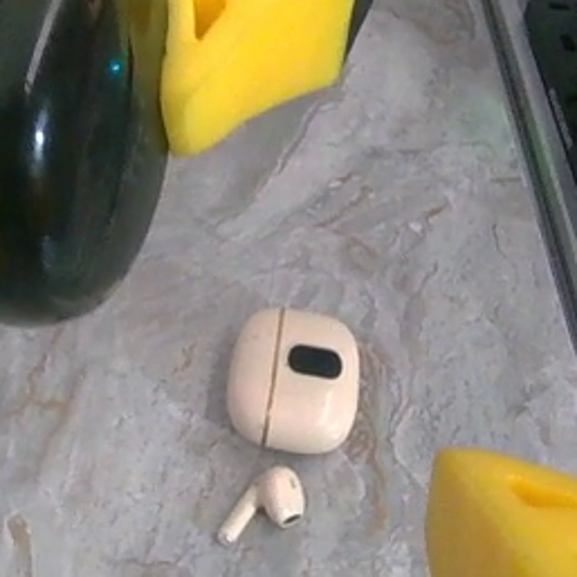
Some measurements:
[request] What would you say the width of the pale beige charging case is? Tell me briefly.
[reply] I'd put it at 0.044 m.
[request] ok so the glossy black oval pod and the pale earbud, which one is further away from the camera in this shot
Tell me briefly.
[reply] The pale earbud is further.
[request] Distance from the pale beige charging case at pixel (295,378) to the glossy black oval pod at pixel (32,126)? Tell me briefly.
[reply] Approximately 0.241 m.
